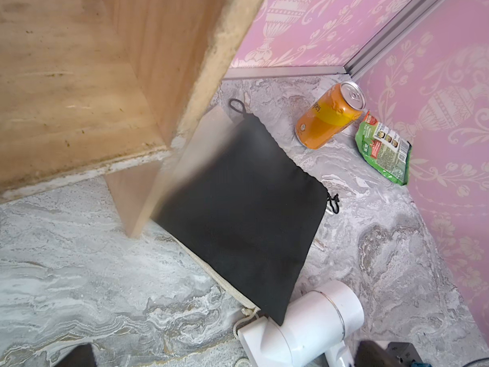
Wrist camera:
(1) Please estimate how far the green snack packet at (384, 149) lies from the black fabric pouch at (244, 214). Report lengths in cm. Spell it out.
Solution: thirty-nine centimetres
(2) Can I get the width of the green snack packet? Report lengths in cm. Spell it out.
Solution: fourteen centimetres
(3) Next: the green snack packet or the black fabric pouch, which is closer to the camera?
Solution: the black fabric pouch
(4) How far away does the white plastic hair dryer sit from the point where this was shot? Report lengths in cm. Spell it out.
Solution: thirty-six centimetres
